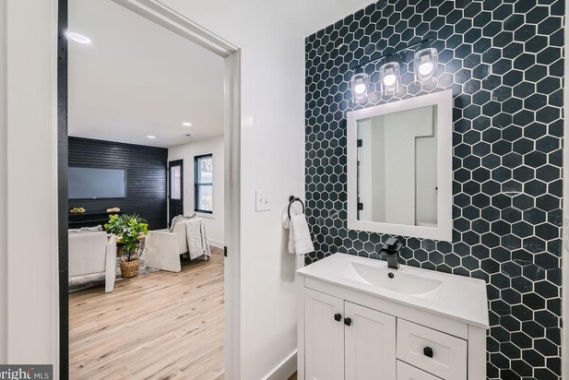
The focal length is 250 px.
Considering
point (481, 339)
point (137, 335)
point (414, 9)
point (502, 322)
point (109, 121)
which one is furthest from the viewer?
point (109, 121)

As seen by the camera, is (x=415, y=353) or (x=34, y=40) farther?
(x=415, y=353)

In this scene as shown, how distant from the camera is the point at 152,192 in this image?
7001 millimetres

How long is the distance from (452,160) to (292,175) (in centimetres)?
98

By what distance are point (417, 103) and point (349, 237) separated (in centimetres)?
93

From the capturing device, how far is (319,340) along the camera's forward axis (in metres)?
1.34

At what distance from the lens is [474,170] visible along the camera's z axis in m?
1.27

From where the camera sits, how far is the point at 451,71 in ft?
4.34

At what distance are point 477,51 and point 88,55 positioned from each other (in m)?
2.89

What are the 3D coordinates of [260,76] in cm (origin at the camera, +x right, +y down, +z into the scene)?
(-15, -71, 155)

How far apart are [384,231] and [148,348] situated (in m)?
2.10

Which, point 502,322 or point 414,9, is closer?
point 502,322

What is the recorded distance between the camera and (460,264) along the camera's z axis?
131 centimetres

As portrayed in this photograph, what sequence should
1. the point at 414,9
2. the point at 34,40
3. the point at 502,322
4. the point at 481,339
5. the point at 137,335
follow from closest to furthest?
the point at 34,40 < the point at 481,339 < the point at 502,322 < the point at 414,9 < the point at 137,335

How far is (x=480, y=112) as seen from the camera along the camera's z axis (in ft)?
4.09

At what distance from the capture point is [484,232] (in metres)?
1.25

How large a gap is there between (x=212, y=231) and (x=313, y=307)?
471cm

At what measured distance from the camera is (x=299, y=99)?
6.23ft

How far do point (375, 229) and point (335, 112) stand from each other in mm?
854

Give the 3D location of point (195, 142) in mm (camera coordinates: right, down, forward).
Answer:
(-2286, -1215, 6305)

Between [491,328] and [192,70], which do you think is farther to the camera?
[192,70]

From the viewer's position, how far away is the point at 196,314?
8.60ft

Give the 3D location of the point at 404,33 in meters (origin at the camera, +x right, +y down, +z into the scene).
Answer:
(0.72, -0.94, 1.48)
